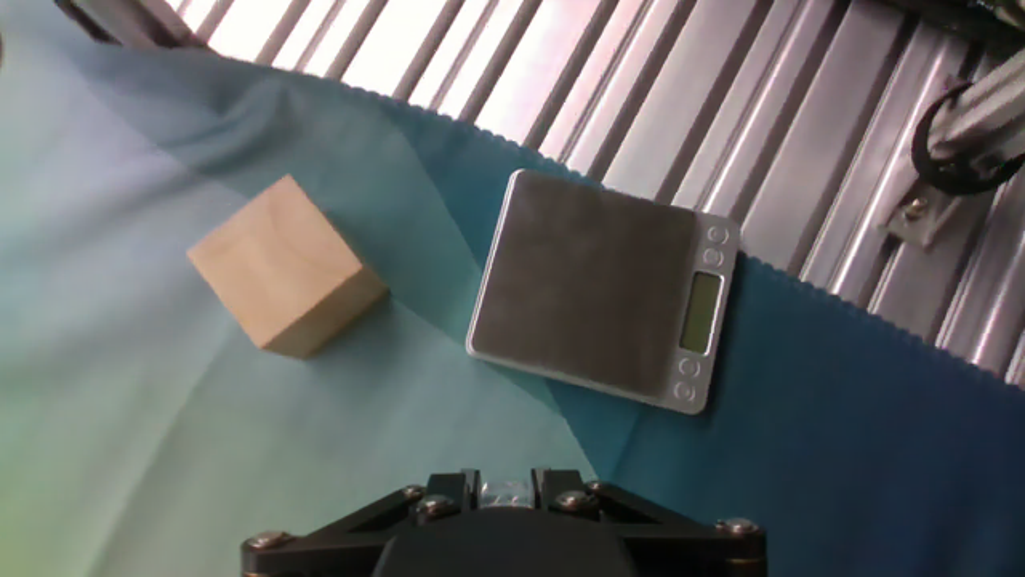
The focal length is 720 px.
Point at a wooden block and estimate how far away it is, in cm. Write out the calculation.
Pixel: (285, 274)
Edges: (235, 213), (335, 333)
Size in pixels = sqrt((335 - 235)^2 + (333 - 213)^2) = 156 px
Actual size ≈ 7.6 cm
Distance from the camera = focal length * actual size / size in pixels = 720 * 7.6 / 156 = 35.1 cm
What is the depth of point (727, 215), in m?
0.40
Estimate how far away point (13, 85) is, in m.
0.42
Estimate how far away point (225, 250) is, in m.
0.34
